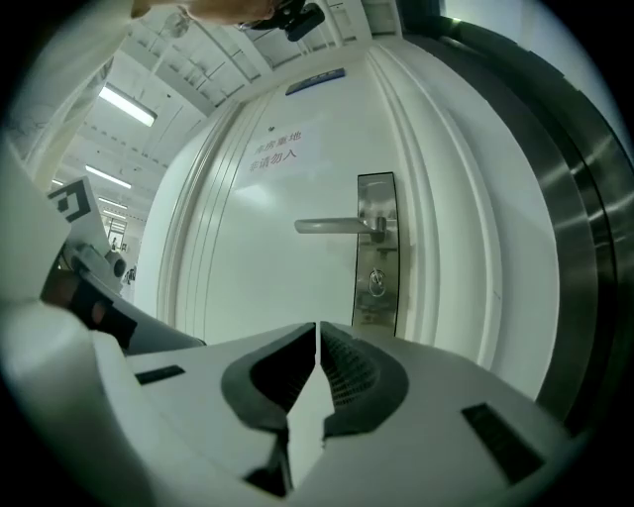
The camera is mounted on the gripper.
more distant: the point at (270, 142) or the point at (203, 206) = The point at (203, 206)
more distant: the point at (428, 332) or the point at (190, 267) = The point at (190, 267)
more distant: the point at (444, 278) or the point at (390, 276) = The point at (390, 276)
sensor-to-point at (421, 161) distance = 0.208 meters
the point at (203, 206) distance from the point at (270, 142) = 0.388 meters
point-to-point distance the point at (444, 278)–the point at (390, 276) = 0.081 meters
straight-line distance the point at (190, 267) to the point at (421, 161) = 0.792 meters
